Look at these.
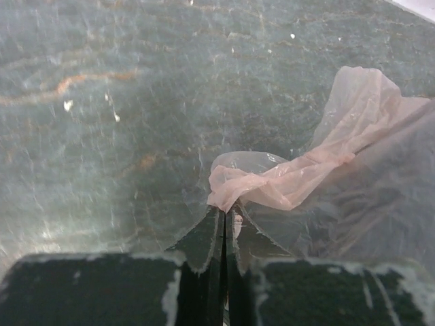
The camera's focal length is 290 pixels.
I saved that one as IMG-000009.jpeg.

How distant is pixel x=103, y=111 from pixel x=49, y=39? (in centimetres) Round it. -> 9 cm
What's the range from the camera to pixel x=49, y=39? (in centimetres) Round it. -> Somewhere near 31 cm.
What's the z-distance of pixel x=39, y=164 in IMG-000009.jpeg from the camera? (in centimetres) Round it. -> Maybe 28 cm.
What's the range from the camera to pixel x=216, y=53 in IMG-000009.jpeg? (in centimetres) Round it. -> Roughly 38 cm from the viewpoint.
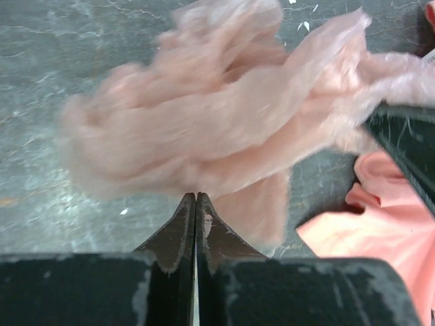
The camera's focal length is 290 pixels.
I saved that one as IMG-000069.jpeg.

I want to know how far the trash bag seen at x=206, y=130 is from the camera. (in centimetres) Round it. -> That's 15 cm.
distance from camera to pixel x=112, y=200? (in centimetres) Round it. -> About 23 cm from the camera.
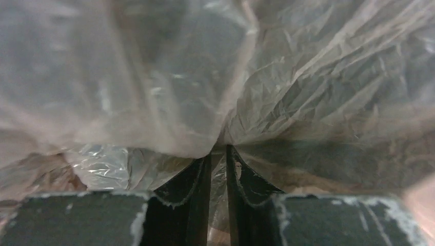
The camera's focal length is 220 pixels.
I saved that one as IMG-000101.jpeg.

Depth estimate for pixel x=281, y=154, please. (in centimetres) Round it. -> That's 14 cm.
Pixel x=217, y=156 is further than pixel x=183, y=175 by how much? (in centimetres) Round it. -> Pixel x=217, y=156 is farther by 4 cm.
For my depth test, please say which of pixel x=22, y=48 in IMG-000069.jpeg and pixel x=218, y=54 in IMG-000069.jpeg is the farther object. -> Pixel x=22, y=48 in IMG-000069.jpeg is the more distant one.
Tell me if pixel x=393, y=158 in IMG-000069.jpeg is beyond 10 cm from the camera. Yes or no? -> yes
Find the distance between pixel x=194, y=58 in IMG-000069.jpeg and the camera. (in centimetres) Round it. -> That's 15 cm.
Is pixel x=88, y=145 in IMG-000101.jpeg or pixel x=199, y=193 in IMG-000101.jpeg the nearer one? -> Should be pixel x=199, y=193 in IMG-000101.jpeg.
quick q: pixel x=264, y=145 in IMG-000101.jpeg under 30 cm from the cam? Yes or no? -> yes
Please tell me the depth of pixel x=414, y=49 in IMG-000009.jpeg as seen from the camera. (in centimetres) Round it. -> I'd say 55 cm.
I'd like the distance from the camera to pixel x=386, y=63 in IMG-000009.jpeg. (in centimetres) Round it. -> Its depth is about 51 cm.
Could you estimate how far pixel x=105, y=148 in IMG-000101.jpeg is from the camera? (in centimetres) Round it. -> 14 cm or so.
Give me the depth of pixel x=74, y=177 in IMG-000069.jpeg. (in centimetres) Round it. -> 22 cm or so.
